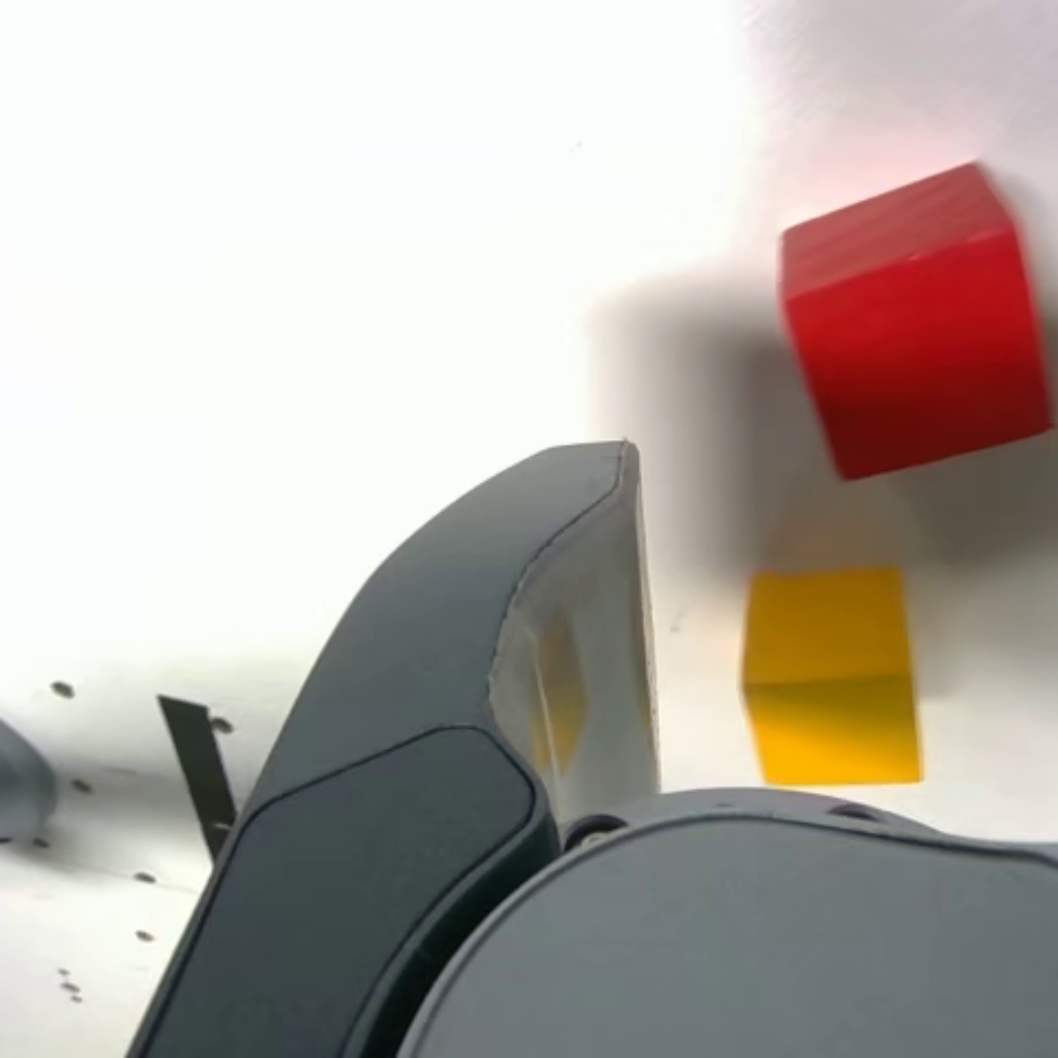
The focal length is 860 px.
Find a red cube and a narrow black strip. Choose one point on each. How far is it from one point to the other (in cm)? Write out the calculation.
Red cube: pixel (907, 292), depth ~ 14.5 cm
Narrow black strip: pixel (197, 748), depth ~ 33.5 cm
Gap in the image plane ~ 25.0 cm
Depth gap = 33.5 - 14.5 = 19.0 cm
Total distance = sqrt(gap in the image plane**2 + depth gap**2) = sqrt(25.0**2 + 19.0**2) = 31.4 cm
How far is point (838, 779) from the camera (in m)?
0.219
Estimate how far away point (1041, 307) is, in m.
0.181
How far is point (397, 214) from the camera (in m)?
0.193
